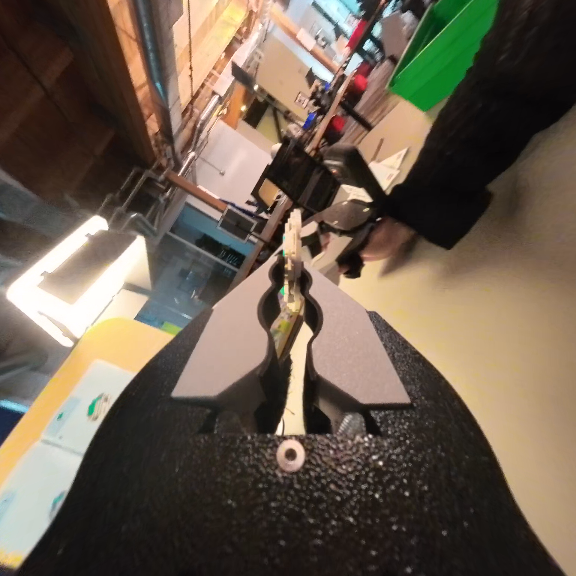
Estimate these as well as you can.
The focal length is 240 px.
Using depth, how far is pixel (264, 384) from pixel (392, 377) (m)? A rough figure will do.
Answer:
0.04
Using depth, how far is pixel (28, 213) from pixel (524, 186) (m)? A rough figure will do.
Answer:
3.73
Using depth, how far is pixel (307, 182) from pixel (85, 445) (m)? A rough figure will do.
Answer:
2.32
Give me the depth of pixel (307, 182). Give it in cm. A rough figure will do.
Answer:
227
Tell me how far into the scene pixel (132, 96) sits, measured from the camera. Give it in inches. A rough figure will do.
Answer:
121
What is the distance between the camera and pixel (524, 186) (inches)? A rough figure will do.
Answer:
10
